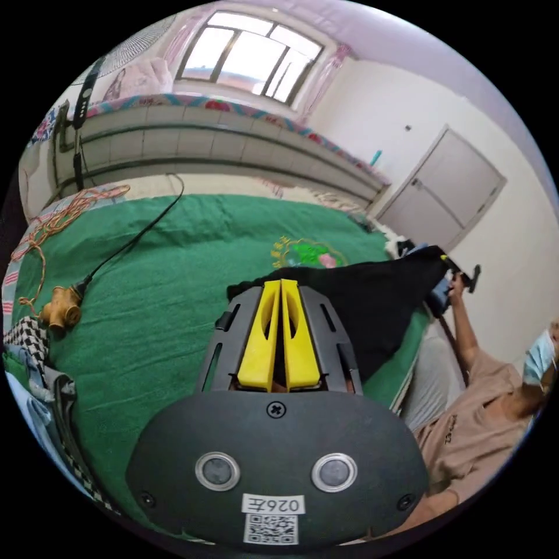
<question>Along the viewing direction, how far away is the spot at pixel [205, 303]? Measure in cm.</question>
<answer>28.7 cm</answer>
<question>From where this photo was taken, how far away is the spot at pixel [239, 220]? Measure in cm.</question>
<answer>45.5 cm</answer>
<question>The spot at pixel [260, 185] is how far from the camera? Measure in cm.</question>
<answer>67.8 cm</answer>
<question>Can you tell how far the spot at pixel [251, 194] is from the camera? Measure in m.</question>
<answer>0.588 m</answer>
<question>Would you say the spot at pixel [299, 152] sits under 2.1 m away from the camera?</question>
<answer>yes</answer>
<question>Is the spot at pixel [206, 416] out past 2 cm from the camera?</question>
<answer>yes</answer>
